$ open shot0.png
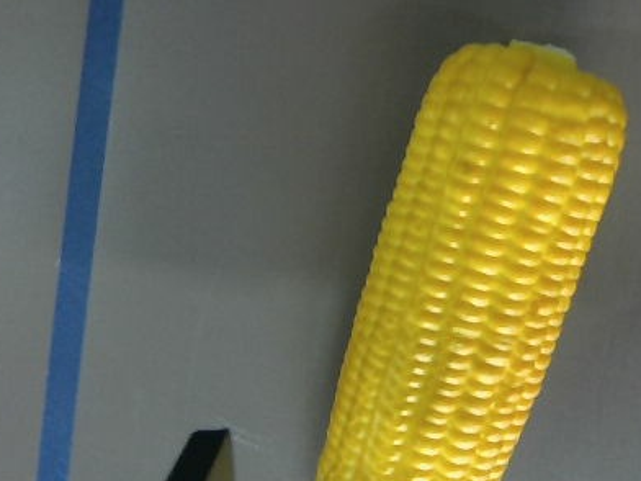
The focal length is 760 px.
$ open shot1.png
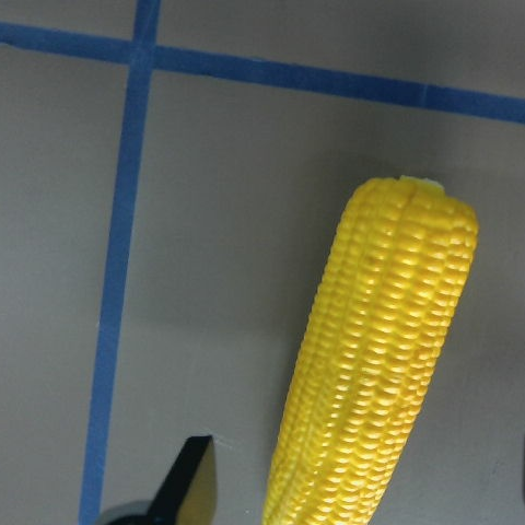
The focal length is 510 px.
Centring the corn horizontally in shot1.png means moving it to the left.
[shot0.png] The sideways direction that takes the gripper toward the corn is right.
